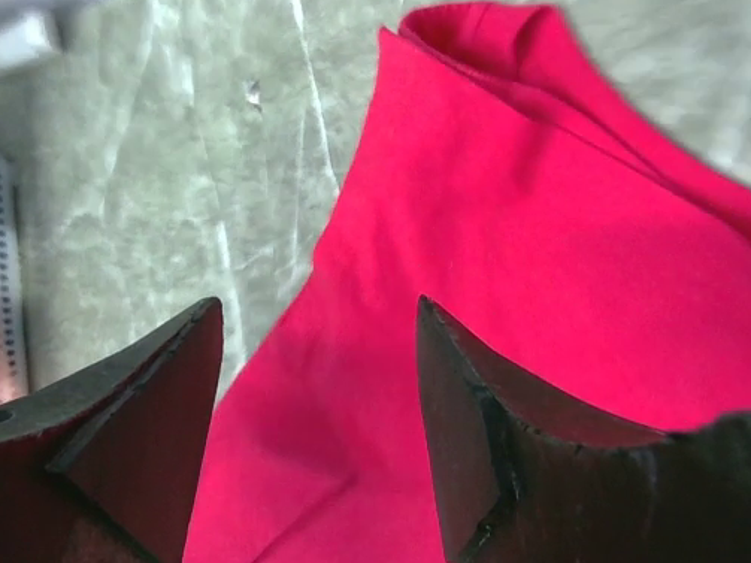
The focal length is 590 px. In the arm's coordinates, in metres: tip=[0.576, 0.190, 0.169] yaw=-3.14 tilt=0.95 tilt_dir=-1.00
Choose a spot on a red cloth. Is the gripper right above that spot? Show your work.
Red cloth: pixel (512, 194)
Spot straight below the gripper: (521, 252)
Offset right in the image ≈ -0.003 m
Offset up in the image ≈ 0.025 m
Image right, in the arm's axes = (cos(yaw), sin(yaw)) = (cos(-3.14), sin(-3.14)) = (-1.000, -0.002)
Image up, in the arm's axes = (-sin(yaw), cos(yaw)) = (0.002, -1.000)
Move = offset right × image right + offset up × image up = -0.003 × (-1.000, -0.002) + 0.025 × (0.002, -1.000) = (0.003, -0.025) m
Target = tip + move = (0.576, 0.190) + (0.003, -0.025) = (0.579, 0.165) m
Length of the move = √(0.003² + (-0.025)²) = 0.025 m
Lined up (within 0.02 m)? 0.025 ≥ 0.02, so no
